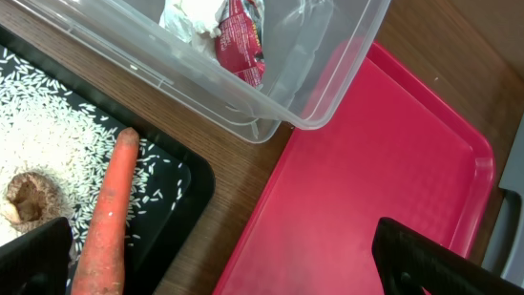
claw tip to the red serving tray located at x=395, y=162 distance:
34.3cm
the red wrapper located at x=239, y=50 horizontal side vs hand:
right
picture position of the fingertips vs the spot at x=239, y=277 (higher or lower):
higher
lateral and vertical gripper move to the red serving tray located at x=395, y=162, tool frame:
20.4cm right, 13.2cm down
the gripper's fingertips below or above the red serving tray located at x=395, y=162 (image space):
below
